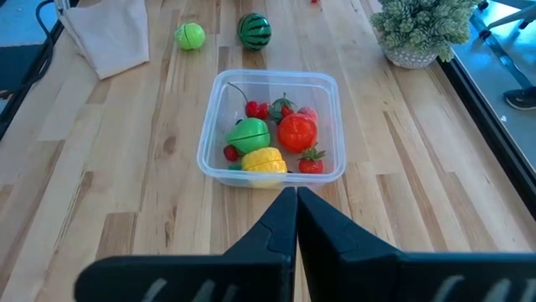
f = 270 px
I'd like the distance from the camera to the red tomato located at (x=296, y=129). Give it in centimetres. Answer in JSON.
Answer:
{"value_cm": 36.1}
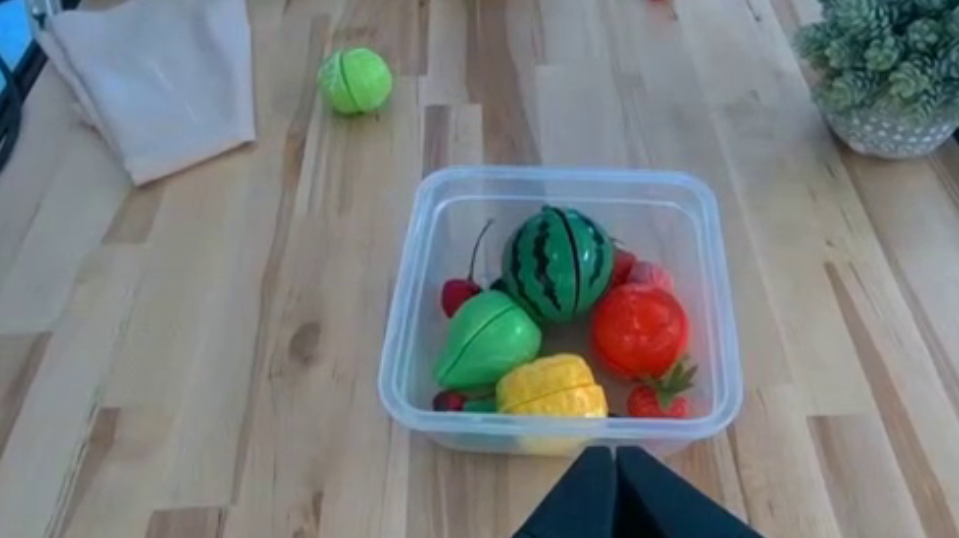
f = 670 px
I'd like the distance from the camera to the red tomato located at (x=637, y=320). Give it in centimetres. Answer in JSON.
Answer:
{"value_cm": 35.8}
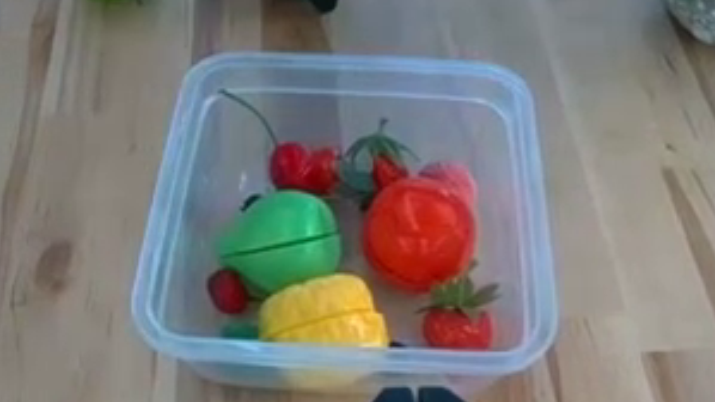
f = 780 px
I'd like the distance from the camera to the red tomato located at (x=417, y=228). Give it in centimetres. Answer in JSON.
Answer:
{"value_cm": 36.1}
